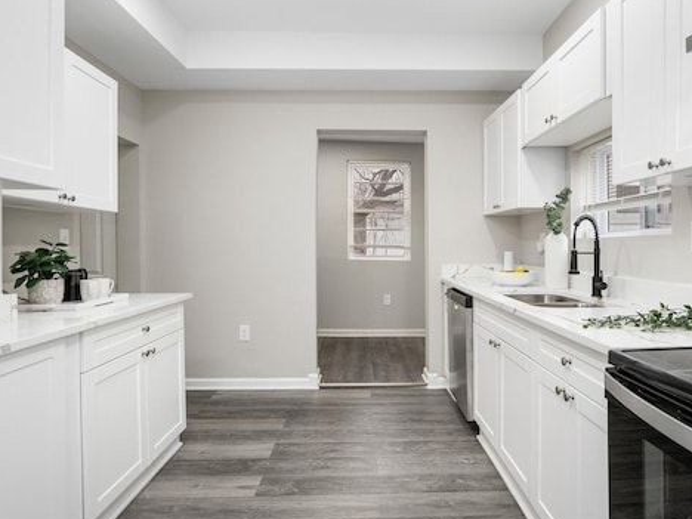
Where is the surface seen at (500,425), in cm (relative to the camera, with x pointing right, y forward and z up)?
(77, 221, -82)

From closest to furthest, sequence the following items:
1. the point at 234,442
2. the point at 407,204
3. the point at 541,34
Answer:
the point at 234,442 < the point at 541,34 < the point at 407,204

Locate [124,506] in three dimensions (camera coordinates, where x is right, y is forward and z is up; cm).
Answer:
(-98, 209, -110)

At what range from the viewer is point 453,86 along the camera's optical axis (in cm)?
357

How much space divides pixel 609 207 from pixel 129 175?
3.52m

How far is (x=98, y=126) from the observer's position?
2.39m

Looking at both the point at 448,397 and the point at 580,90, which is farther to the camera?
the point at 448,397

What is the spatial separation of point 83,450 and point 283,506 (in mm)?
850

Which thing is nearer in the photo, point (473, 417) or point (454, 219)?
point (473, 417)

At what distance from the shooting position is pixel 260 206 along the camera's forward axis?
3807mm

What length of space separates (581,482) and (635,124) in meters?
1.25

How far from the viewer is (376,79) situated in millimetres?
3459

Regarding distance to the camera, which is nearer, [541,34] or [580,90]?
[580,90]

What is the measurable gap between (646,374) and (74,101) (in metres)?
2.50

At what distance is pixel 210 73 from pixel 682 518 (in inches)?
142

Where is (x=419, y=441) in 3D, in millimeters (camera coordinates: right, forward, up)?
(440, 2669, -1078)

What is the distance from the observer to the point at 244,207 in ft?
12.5

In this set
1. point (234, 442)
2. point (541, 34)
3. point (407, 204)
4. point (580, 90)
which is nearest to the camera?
point (580, 90)

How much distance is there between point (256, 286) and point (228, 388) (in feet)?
2.83

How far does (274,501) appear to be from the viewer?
6.86 feet

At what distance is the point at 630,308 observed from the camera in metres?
1.95

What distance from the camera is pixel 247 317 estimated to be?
3831 millimetres

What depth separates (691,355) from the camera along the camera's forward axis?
3.48 ft
